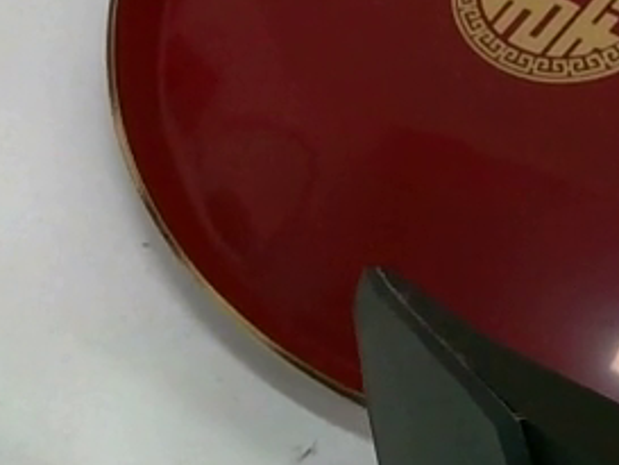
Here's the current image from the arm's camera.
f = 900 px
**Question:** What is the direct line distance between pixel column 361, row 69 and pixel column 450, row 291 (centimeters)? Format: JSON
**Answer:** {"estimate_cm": 8}

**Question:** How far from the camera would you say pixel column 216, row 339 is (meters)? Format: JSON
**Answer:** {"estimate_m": 0.28}

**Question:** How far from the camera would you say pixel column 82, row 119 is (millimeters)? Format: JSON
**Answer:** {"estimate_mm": 325}

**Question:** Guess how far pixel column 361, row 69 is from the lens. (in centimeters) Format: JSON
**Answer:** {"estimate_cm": 30}

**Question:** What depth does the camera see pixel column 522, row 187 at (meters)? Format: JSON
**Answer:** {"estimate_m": 0.28}

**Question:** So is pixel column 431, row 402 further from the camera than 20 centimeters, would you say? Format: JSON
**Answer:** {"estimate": false}

